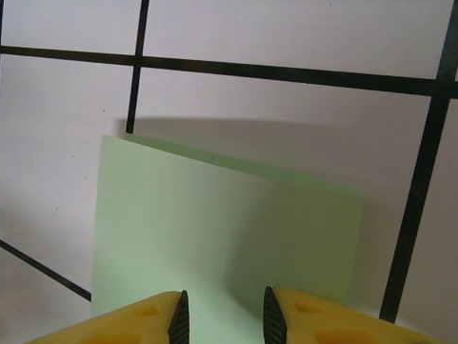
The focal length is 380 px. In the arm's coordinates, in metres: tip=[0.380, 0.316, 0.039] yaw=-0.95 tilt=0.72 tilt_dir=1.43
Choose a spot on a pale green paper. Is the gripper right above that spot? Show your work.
Pale green paper: pixel (220, 228)
Where the gripper would land: (266, 287)
Error right in the picture: about -0.015 m
Error up in the picture: about 0.017 m
Picture right, in the arm's axes = (cos(yaw), sin(yaw)) = (cos(-0.95), sin(-0.95)) = (0.582, -0.813)
Picture up, in the arm's axes = (-sin(yaw), cos(yaw)) = (0.813, 0.582)
Move = error right * picture right + error up * picture up = -0.015 * (0.582, -0.813) + 0.017 * (0.813, 0.582) = (0.005, 0.022) m
Goal = tip + move = (0.380, 0.316) + (0.005, 0.022) = (0.385, 0.338) m
Distance to move = sqrt(0.005^2 + 0.022^2) = 0.023 m
Lined up (within 0.02 m)? 0.023 >= 0.02, so no
